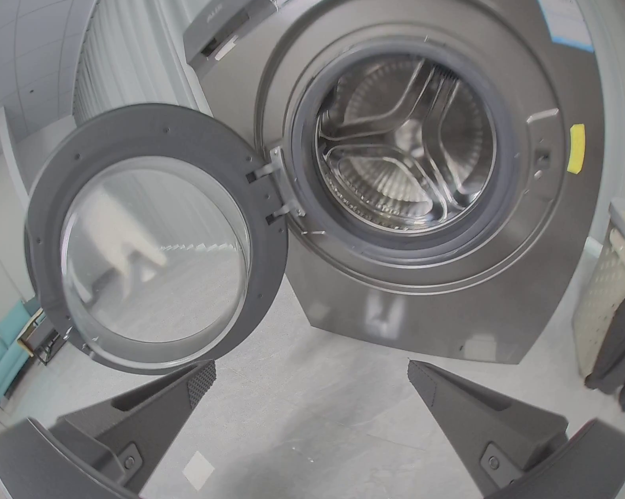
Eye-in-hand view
lens-to-spot at pixel x=315, y=219 distance ... 37.8 centimeters
the spot at pixel x=437, y=108 z-depth ... 37.6 centimeters
viewer distance to the spot at pixel x=391, y=366 ... 46.6 centimeters
